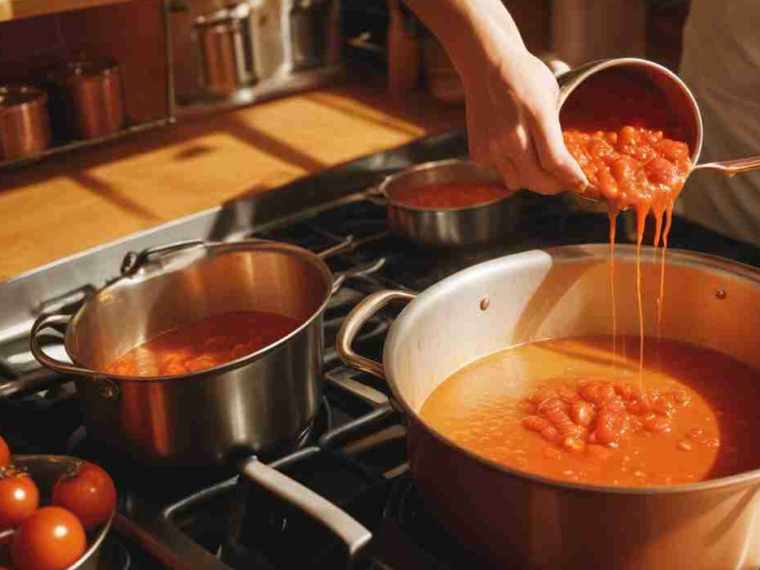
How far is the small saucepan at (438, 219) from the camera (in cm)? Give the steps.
Endpoints: (388, 221), (521, 200)
Real span ≈ 22.6 cm
Span in the image = √((521 - 388)² + (221 - 200)²) = 135 px
Focal length ≈ 970 px
Depth = focal length · real span / span in the image = 970 · 22.6 / 135 = 162.4 cm
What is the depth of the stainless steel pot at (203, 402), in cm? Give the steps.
Endpoints: (30, 351), (321, 351)
Real span ≈ 34.3 cm
Span in the image = 321 - 30 = 291 px
Depth = focal length · real span / span in the image = 970 · 34.3 / 291 = 114.3 cm
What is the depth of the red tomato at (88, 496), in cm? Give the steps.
Endpoints: (60, 474), (114, 514)
Real span ≈ 6.4 cm
Span in the image = √((114 - 60)² + (514 - 474)²) = 67 px
Depth = focal length · real span / span in the image = 970 · 6.4 / 67 = 92.7 cm
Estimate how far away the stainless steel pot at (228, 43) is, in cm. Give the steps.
Endpoints: (220, 9), (231, 96)
Real span ≈ 20.7 cm
Span in the image = √((231 - 220)² + (96 - 9)²) = 88 px
Depth = focal length · real span / span in the image = 970 · 20.7 / 88 = 228.2 cm
